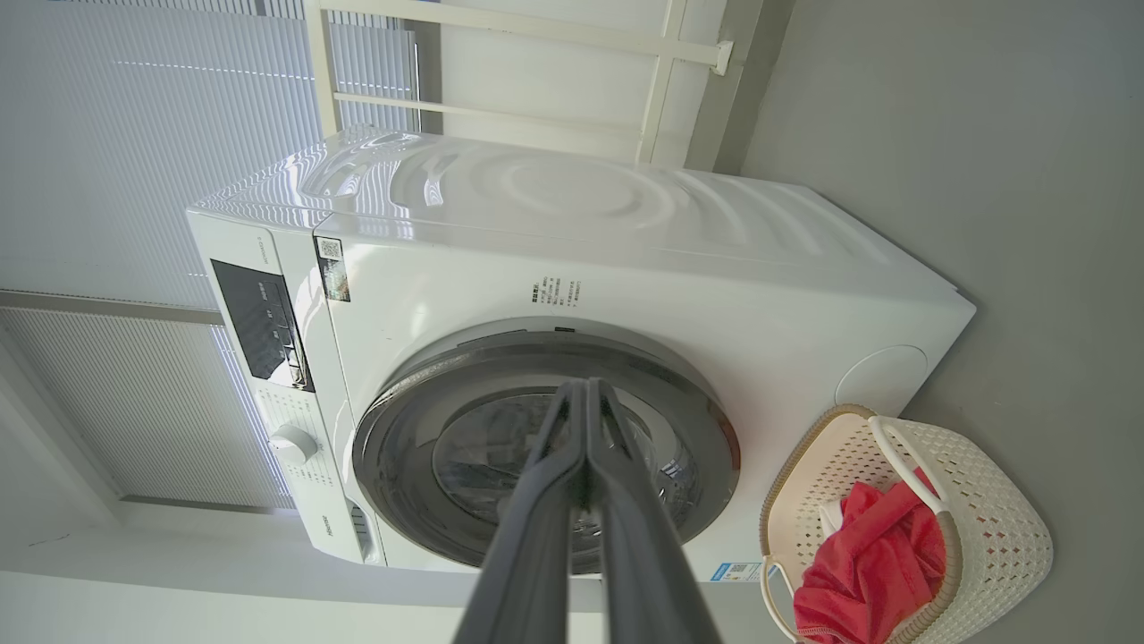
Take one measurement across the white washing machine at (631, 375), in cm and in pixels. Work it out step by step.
Physical size ~ 75.0 cm
Endpoints: (228, 329), (902, 407)
Size in the image = sqrt((902 - 228)**2 + (407 - 329)**2) = 678 px
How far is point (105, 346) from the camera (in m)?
1.435
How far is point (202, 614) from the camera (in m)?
1.574
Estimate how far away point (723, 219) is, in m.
0.533
